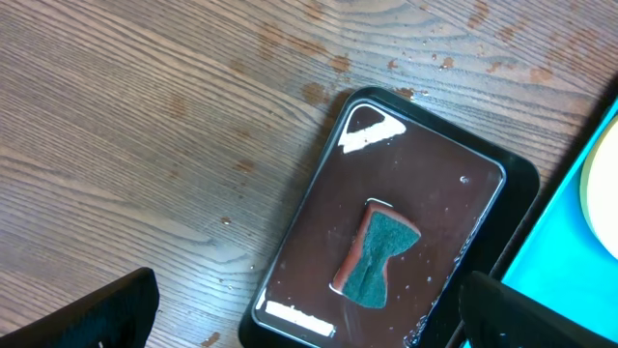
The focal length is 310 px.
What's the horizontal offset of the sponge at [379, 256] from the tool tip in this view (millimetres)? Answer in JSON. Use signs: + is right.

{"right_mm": 65}

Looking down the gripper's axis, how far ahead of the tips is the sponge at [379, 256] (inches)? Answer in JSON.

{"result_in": 6.2}

